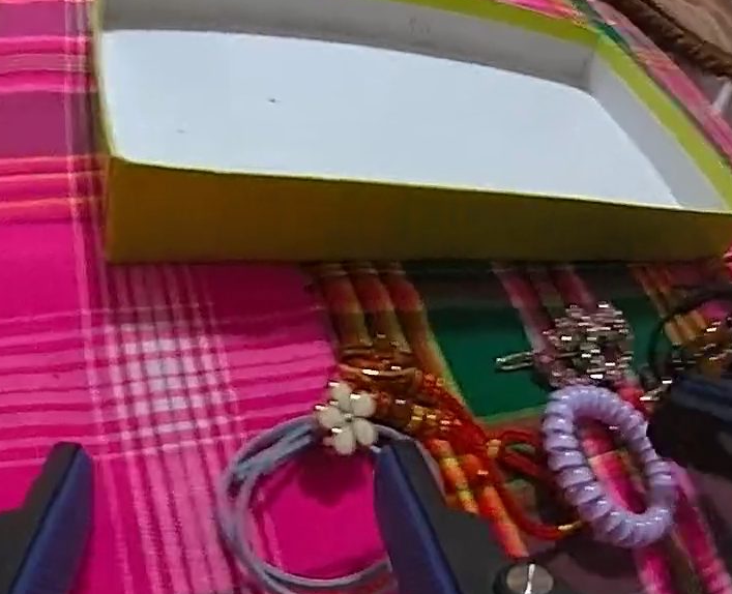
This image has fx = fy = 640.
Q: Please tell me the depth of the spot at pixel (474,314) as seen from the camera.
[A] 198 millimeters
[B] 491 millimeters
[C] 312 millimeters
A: A
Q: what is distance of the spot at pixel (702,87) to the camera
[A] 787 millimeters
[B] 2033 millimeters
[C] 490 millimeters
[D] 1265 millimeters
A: A
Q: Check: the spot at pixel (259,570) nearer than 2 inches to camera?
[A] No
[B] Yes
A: A
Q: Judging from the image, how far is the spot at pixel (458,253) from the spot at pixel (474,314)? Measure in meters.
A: 0.020 meters
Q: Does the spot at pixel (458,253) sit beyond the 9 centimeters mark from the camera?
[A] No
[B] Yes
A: B
